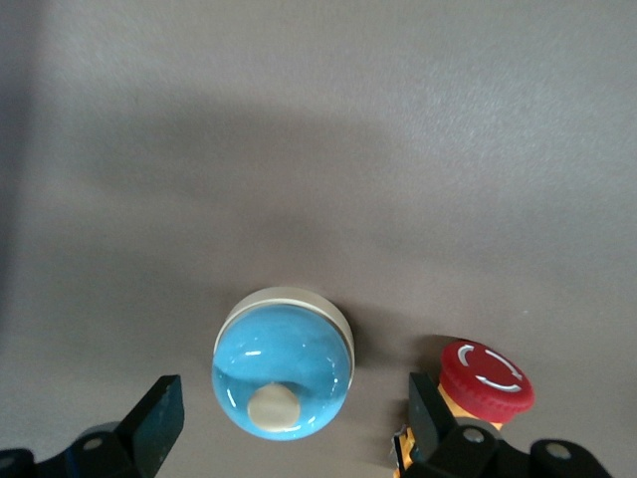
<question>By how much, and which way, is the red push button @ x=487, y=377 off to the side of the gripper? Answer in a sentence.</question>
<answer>The left-right offset of the red push button @ x=487, y=377 with respect to the end effector is 3.1 inches to the right.</answer>
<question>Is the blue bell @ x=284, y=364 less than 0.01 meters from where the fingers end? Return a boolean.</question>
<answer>false</answer>
